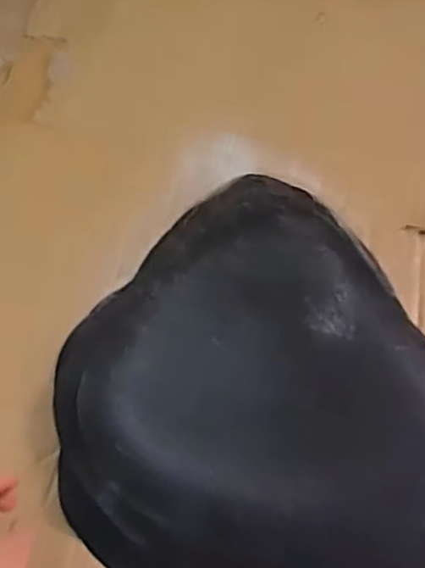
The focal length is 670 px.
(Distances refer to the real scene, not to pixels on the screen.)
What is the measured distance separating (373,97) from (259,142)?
165 mm

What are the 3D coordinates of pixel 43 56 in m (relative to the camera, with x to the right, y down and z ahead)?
(-0.245, -0.331, 0.923)

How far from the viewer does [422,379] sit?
0.631m

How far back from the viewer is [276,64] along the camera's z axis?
926mm

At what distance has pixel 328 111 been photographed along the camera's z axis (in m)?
0.870

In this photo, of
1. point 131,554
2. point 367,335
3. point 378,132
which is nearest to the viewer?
point 131,554

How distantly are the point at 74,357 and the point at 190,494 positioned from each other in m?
0.168

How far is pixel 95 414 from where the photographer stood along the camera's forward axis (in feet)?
2.015

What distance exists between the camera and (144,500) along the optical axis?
1.952 feet

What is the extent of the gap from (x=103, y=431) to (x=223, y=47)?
59.3cm

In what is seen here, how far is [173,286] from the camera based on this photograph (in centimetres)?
68.2

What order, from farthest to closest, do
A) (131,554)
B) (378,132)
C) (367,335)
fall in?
(378,132)
(367,335)
(131,554)

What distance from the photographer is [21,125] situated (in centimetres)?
84.8

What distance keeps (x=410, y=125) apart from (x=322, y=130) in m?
0.105

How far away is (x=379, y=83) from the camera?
887 millimetres

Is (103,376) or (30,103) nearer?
(103,376)

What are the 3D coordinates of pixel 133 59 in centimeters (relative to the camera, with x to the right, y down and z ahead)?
(-11.3, -32.1, 92.2)

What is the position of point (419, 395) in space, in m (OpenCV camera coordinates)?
(0.174, 0.092, 0.617)

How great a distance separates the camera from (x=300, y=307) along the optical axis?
0.673 meters

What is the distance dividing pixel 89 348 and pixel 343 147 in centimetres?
40.7

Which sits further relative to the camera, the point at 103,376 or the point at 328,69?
the point at 328,69

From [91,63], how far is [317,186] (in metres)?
0.372

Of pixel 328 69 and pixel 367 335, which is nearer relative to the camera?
pixel 367 335
